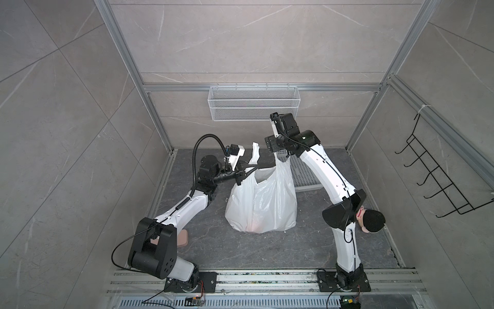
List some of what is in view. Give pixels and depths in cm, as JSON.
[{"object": "white plastic bag", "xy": [264, 200], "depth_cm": 82.0}, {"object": "pink rectangular block", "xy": [183, 236], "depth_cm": 85.3}, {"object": "aluminium mounting rail", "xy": [122, 283], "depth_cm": 76.4}, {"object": "black wire hook rack", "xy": [462, 206], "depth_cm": 59.5}]
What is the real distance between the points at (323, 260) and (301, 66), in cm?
87.3
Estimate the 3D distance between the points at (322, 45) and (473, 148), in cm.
63.9
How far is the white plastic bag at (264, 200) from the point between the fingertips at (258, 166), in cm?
17.1
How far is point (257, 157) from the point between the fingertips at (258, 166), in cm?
5.2
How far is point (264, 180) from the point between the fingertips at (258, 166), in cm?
10.4
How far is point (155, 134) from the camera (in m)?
1.102
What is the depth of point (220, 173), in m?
0.677
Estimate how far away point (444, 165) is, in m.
0.669
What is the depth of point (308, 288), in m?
0.745
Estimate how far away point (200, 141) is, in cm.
57.2
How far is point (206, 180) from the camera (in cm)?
65.7
